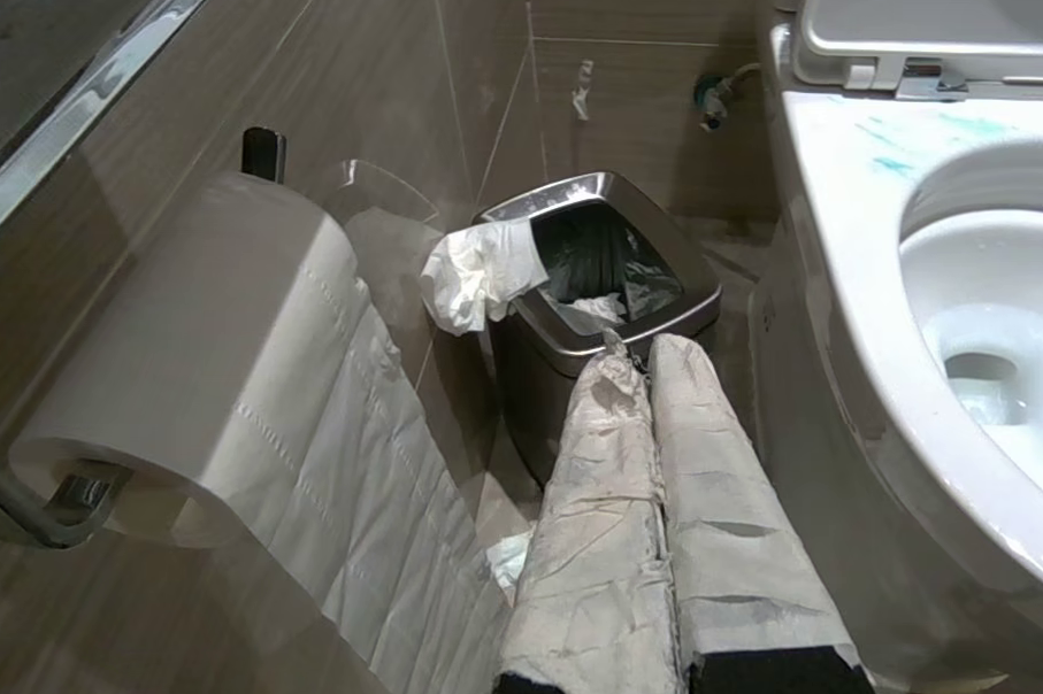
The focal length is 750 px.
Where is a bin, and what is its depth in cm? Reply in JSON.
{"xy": [624, 262], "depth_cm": 77.4}
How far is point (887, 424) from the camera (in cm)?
43.4
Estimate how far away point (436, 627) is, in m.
0.39
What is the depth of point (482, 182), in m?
0.80
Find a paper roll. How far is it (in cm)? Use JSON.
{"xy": [231, 388], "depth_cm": 20.3}
